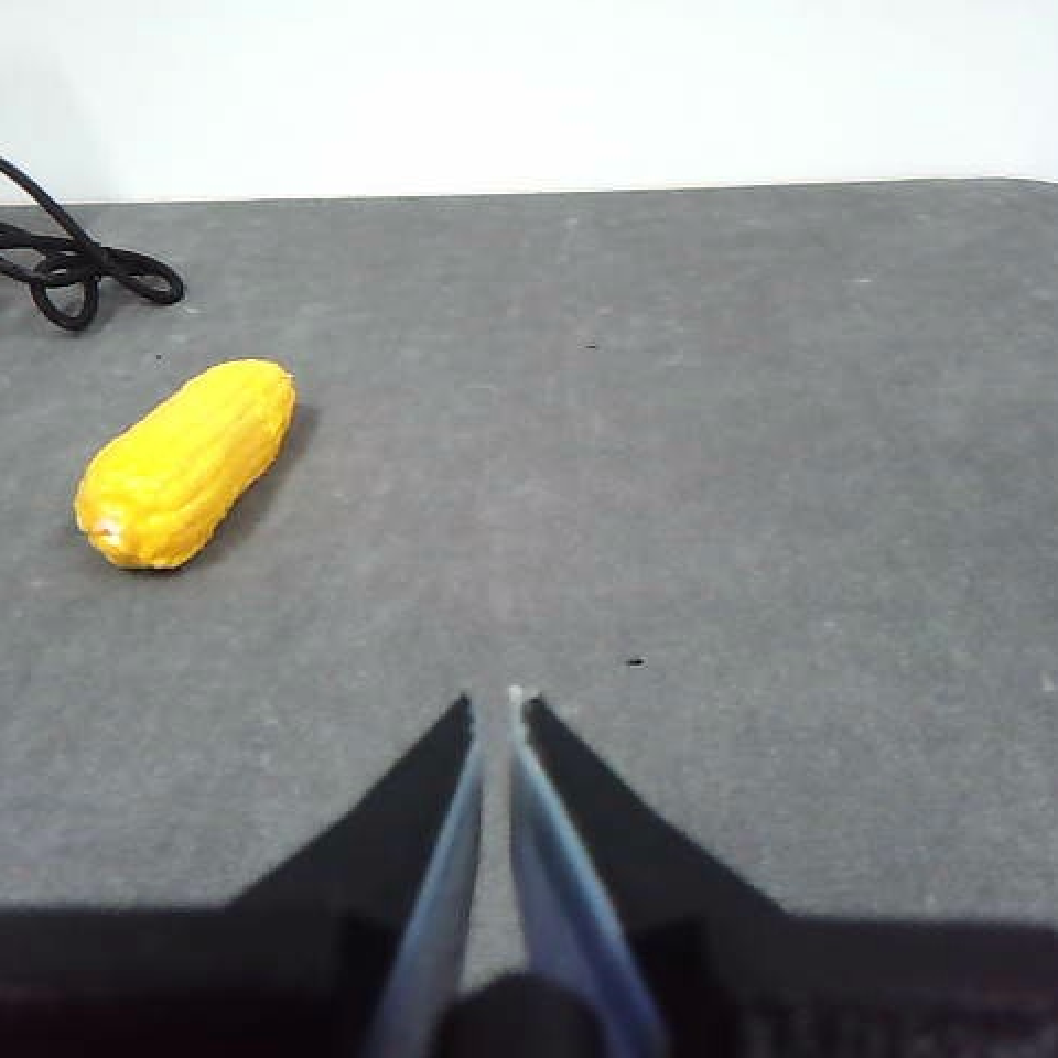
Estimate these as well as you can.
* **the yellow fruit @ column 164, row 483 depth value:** 34.1 cm.
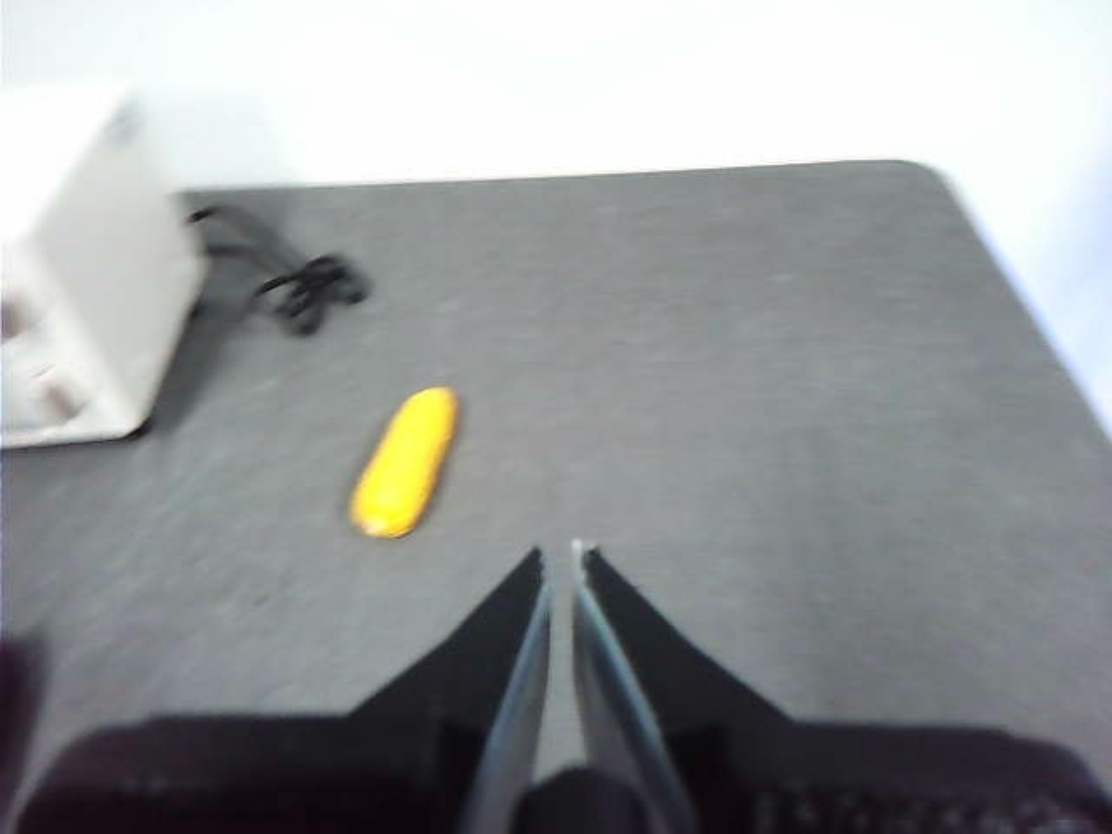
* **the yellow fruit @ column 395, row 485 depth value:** 53.7 cm.
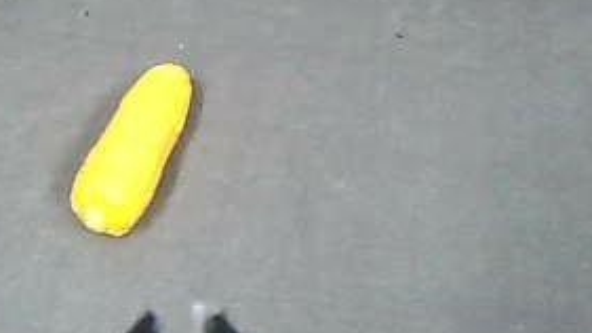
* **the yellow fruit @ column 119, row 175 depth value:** 53.9 cm.
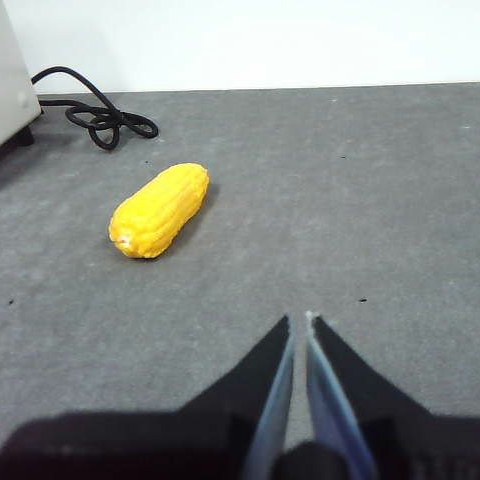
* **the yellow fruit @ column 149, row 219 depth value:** 34.2 cm.
